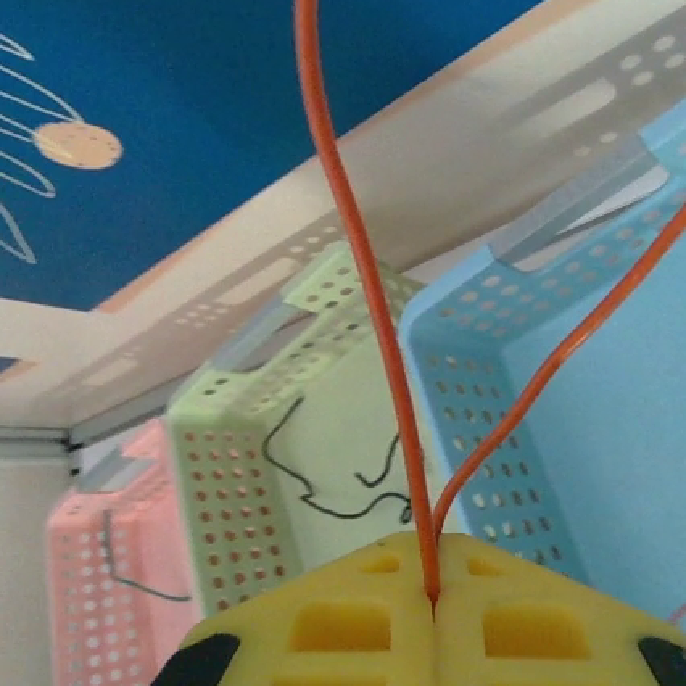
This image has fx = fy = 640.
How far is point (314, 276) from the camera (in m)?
0.368
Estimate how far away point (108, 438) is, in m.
0.694
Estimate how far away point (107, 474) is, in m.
0.507
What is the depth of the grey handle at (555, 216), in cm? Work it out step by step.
Actual size ≈ 7.7 cm
Edge pixels: (499, 260), (644, 148)
Size in the image = √((644 - 499)² + (260 - 148)²) = 183 px
Depth = focal length × actual size / size in the image = 640 × 7.7 / 183 = 26.9 cm
